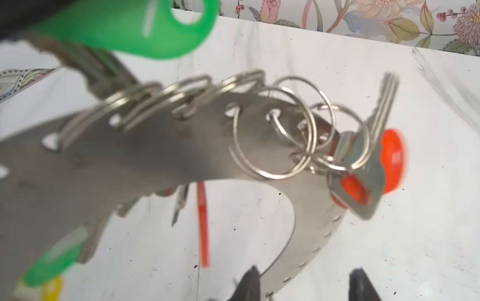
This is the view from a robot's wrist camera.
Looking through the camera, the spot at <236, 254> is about 0.294 m away.
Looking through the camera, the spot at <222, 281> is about 0.279 m away.
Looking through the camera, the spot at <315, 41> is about 0.560 m away.
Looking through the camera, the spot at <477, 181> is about 0.299 m away.
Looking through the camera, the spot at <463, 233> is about 0.265 m away.
